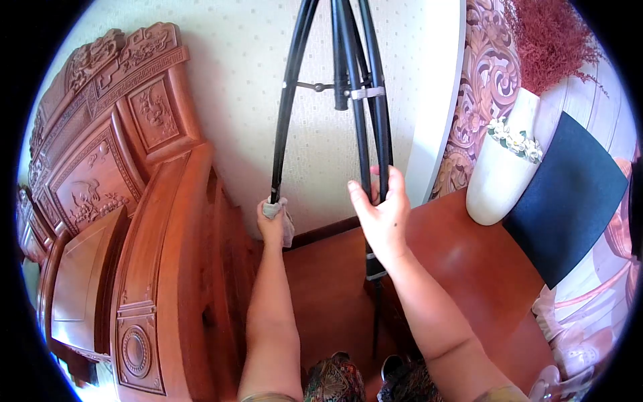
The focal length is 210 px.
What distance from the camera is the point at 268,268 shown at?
1.213 feet

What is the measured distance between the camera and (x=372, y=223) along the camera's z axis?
0.831 ft

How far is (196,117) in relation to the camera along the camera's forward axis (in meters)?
0.43

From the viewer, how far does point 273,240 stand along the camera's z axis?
0.43 metres

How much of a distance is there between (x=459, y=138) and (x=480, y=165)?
0.34 m

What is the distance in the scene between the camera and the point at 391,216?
243mm

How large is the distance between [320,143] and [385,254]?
21.33 inches

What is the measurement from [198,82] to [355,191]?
53.6 cm

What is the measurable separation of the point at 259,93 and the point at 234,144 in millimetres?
179

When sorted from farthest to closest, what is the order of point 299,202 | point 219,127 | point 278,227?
point 299,202 > point 219,127 > point 278,227

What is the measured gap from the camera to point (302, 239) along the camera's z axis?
976 millimetres

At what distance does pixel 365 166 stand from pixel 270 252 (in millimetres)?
268

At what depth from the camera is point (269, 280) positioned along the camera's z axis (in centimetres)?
34.3

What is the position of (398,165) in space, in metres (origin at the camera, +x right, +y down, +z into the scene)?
(0.309, -0.204, 0.913)

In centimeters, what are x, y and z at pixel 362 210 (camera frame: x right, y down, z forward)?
(3.8, 0.2, 25.6)

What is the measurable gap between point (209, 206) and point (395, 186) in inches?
15.90

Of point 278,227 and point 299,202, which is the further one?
point 299,202

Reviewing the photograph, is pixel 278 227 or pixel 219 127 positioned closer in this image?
pixel 278 227

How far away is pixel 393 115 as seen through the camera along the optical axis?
0.75 metres

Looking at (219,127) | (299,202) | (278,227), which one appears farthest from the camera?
(299,202)

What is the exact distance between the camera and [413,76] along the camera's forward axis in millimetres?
636

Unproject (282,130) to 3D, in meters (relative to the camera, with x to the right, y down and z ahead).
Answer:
(-0.087, -0.136, 0.331)
